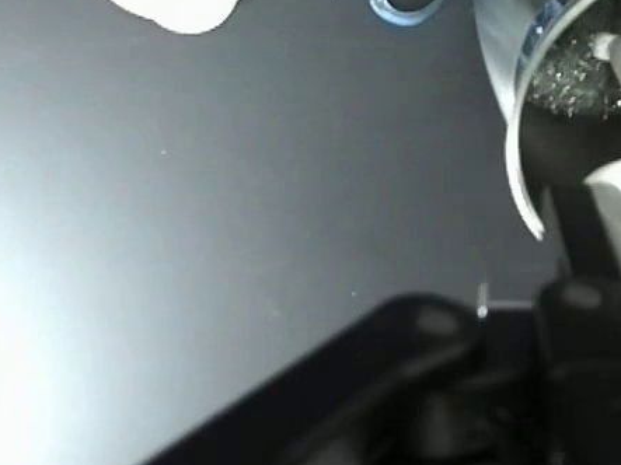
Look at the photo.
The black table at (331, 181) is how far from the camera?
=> Approximately 48.5 cm.
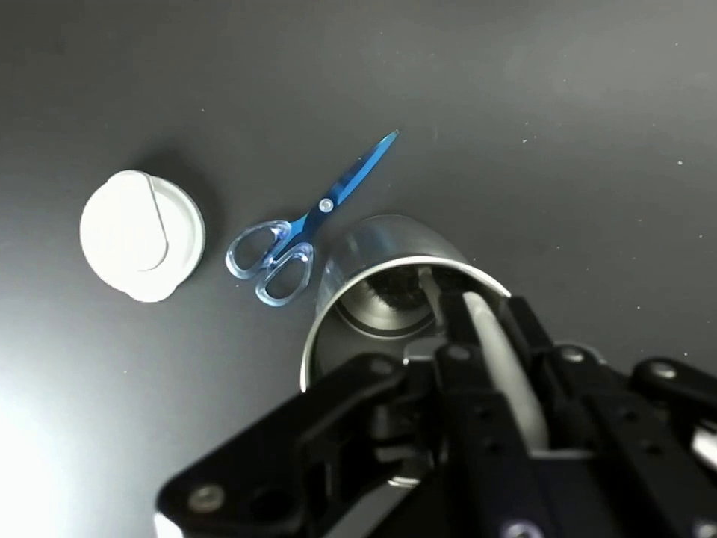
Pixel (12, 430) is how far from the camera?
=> Approximately 44.4 cm.
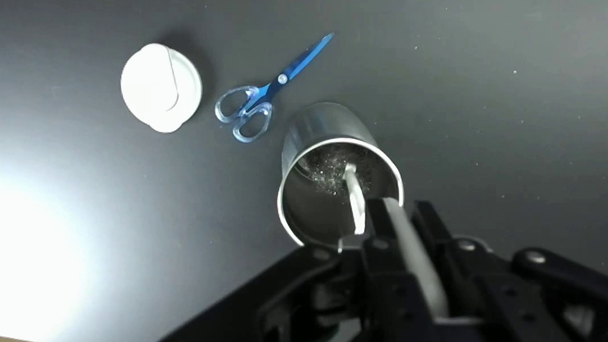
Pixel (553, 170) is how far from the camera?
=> Approximately 51.0 cm.
